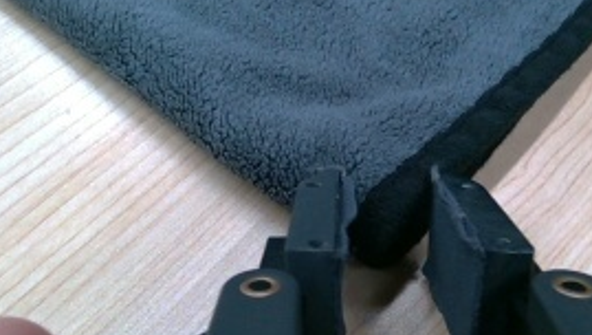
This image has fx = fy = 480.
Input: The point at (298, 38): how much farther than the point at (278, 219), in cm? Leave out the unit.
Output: 2.6
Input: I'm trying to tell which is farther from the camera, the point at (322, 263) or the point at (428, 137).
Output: point at (428, 137)
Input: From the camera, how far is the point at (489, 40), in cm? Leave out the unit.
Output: 13.3
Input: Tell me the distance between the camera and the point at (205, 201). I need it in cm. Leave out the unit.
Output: 13.0
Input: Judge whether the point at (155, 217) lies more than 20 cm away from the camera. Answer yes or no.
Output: no
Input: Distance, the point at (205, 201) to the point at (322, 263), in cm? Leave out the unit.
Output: 6.5
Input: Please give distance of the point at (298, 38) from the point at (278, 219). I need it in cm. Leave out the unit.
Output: 5.6
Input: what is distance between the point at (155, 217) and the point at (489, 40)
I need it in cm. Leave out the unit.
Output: 10.4
